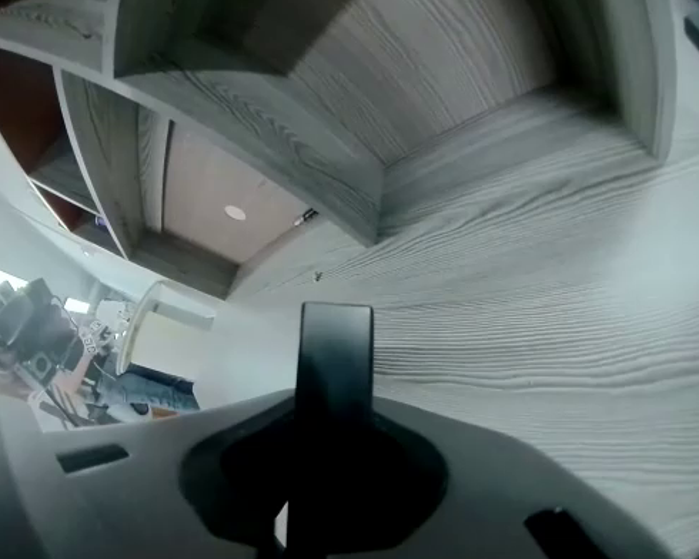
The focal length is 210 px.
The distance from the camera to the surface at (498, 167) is 15 cm.
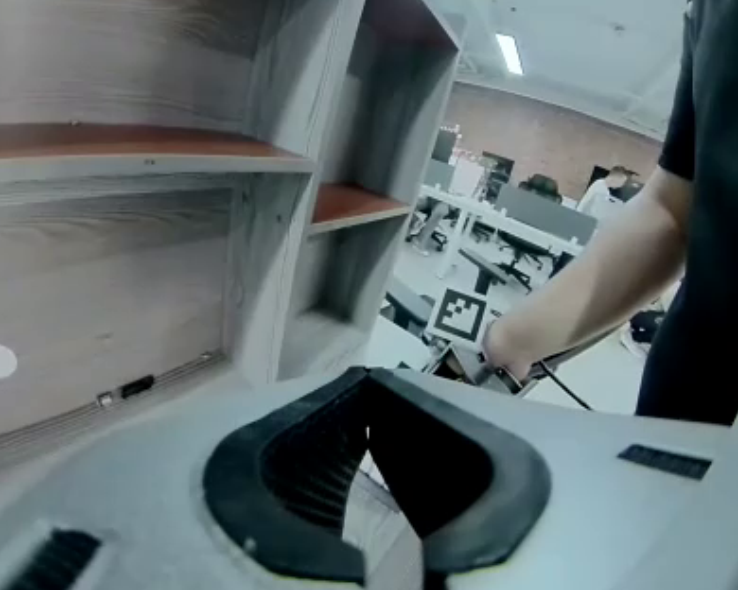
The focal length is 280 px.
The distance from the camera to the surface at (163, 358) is 36 cm.
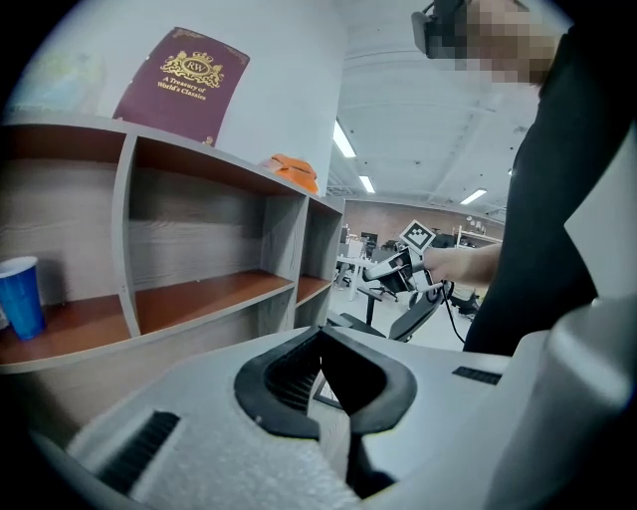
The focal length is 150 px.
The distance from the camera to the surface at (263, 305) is 41 cm.
